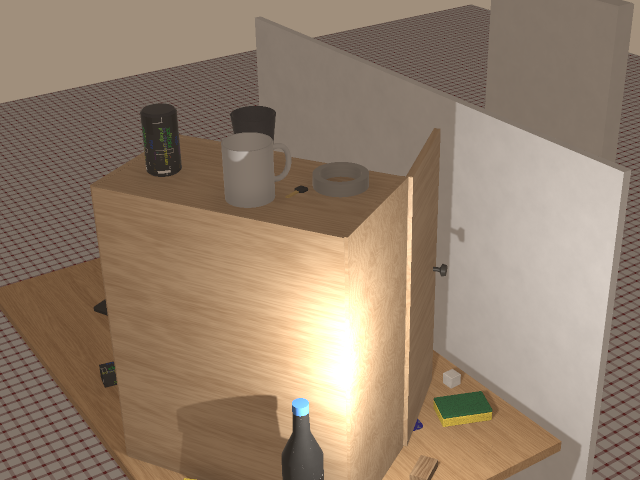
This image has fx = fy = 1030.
[request] If you measured straight from the bottle at (302, 448) to the can at (161, 139) with a ruler, what would you get?
(A) 2.0 feet (B) 2.9 feet (C) 1.4 feet
[reply] (A)
[request] depth check: the bottle at (302, 448) vs point (114, 406), which is farther
(A) point (114, 406) (B) the bottle at (302, 448)
[reply] (A)
[request] How far is the mug at (251, 169) from where the picture was taken?
(A) 5.7 feet (B) 11.7 feet
[reply] (A)
